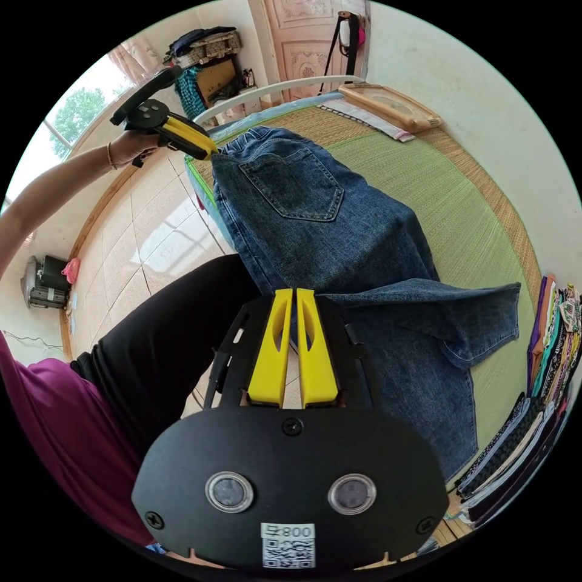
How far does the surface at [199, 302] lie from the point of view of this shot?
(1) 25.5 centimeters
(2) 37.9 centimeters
(1) 25.5 centimeters
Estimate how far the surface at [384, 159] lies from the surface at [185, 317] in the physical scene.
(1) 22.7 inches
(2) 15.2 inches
(1) 22.7 inches
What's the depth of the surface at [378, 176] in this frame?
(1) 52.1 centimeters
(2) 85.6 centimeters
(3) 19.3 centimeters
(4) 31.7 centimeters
(4) 31.7 centimeters
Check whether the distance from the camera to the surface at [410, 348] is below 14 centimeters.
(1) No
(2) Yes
(1) No
